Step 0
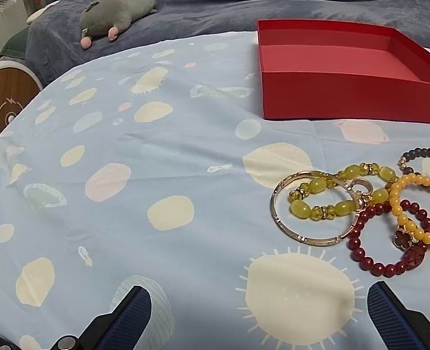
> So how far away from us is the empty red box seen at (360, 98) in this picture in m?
0.21 m from the camera.
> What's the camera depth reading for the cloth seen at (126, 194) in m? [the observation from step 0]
Roughly 0.21 m.
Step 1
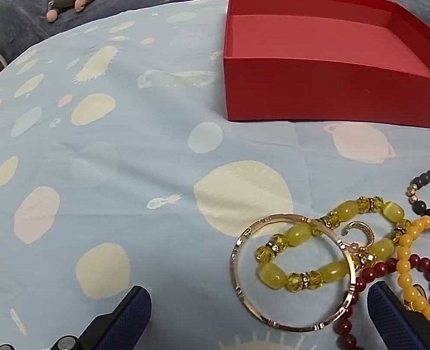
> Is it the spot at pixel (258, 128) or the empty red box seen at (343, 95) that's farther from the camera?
The spot at pixel (258, 128) is further away.
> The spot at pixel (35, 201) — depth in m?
Approximately 0.17 m.
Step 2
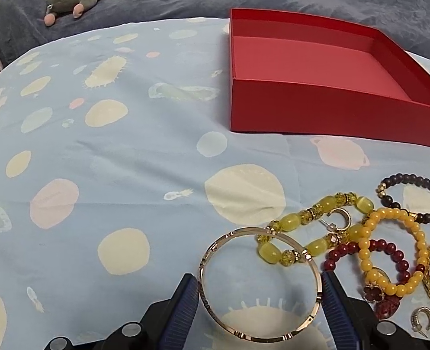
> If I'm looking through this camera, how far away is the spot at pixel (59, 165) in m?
It's 0.21 m away.
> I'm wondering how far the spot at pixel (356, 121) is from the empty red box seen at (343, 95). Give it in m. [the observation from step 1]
~0.03 m
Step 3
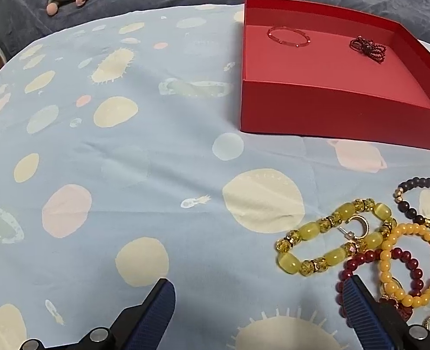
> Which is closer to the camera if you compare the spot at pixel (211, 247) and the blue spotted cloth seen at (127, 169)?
The spot at pixel (211, 247) is closest.
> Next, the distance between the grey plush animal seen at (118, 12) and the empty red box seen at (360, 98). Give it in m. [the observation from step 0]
It comes to 1.09 m.
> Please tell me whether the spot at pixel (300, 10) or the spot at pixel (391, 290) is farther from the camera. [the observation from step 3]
The spot at pixel (300, 10) is the more distant one.
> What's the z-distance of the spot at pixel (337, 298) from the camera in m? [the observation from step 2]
Depth: 0.08 m.
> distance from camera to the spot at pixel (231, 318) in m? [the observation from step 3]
It's about 0.13 m away.
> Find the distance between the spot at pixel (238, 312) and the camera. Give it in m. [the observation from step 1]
0.11 m, roughly.
